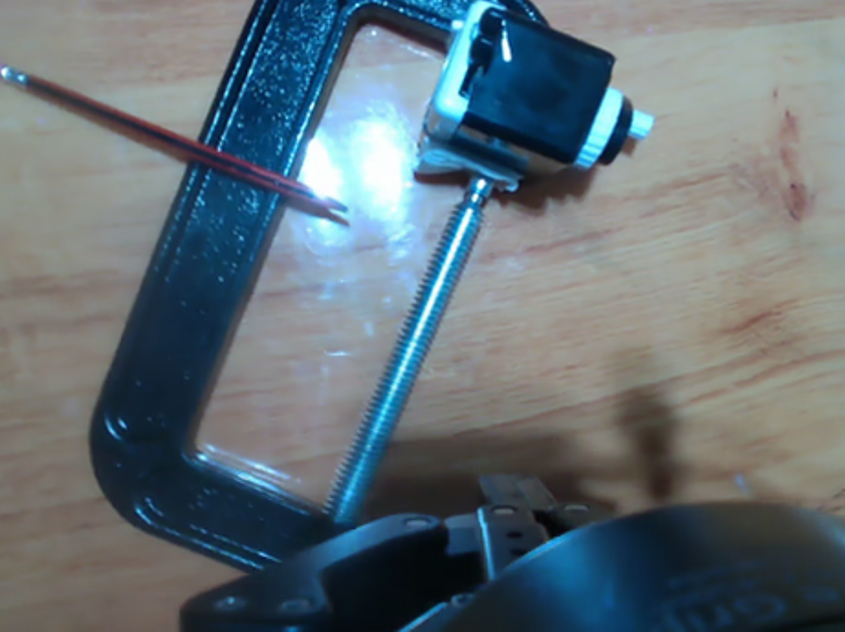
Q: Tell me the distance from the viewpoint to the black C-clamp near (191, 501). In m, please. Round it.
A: approximately 0.38 meters
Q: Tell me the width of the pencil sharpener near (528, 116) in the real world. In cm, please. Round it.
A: approximately 8 centimeters
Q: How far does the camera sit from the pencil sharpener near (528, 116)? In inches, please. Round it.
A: approximately 12 inches
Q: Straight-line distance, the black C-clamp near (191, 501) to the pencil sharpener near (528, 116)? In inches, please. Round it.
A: approximately 9 inches
